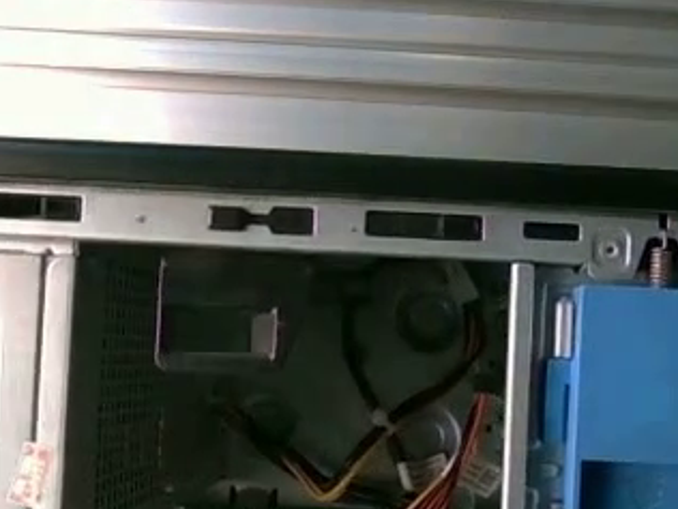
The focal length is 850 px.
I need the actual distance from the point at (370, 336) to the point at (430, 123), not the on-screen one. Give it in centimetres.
~9.5 centimeters.
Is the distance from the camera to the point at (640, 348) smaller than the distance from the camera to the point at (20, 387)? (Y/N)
Y.
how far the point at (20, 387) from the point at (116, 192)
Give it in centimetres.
~5.3 centimeters.
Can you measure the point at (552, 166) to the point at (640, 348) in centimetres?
~4.5 centimeters.
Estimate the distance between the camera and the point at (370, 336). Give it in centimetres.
~35.2 centimeters.
